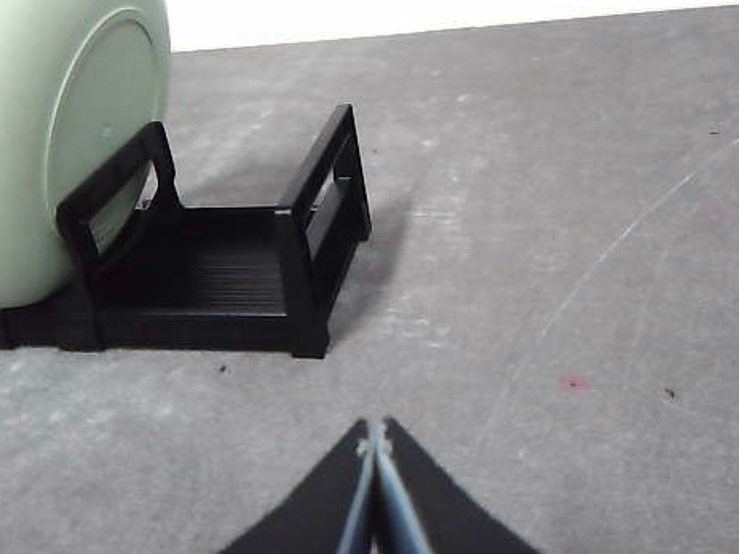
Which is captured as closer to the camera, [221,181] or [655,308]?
[655,308]

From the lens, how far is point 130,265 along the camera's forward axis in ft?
1.283

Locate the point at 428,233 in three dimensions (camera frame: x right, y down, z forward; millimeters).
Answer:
(34, -25, 411)

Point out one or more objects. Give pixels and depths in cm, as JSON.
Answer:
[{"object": "green plate", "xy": [37, 107], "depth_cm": 28.7}, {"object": "plate rack", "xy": [308, 261], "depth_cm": 31.4}]

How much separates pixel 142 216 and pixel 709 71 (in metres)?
0.427

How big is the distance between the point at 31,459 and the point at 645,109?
43.9cm

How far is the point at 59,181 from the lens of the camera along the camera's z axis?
320mm

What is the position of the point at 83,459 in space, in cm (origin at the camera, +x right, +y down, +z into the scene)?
(-11.8, 7.5, 29.7)

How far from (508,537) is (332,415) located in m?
0.217

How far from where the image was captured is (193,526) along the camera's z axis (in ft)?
0.857

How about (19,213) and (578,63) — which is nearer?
(19,213)

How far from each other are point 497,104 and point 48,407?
383 millimetres

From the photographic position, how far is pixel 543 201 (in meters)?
0.421

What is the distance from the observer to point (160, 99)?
1.338 feet

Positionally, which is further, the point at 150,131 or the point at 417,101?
the point at 417,101

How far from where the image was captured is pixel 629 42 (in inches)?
24.62

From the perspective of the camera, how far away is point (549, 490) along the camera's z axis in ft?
0.828

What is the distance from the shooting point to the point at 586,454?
264mm
